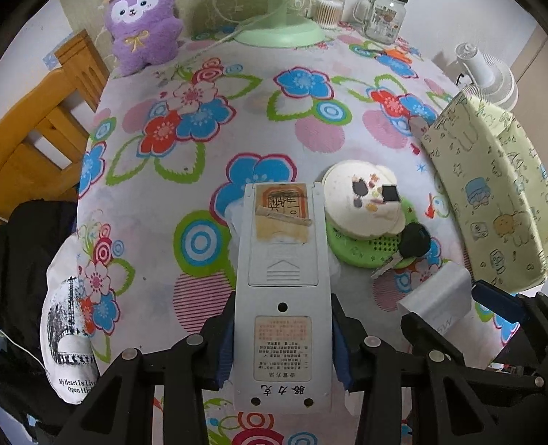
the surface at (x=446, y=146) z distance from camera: 18cm
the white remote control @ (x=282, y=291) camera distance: 10cm
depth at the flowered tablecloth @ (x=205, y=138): 22cm
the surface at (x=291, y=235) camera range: 11cm
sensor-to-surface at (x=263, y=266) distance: 10cm
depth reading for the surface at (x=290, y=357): 8cm
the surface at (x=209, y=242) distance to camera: 19cm
